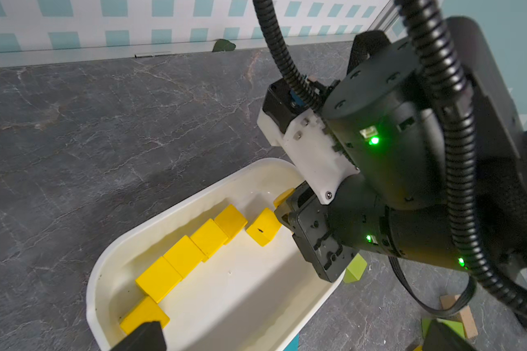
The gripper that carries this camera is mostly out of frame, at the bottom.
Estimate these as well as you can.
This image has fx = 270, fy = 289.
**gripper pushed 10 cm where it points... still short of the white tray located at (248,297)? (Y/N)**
Y

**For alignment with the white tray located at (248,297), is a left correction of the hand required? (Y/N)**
Y

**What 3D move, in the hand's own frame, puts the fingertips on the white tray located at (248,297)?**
left 5.0 cm, down 16.7 cm, forward 16.7 cm

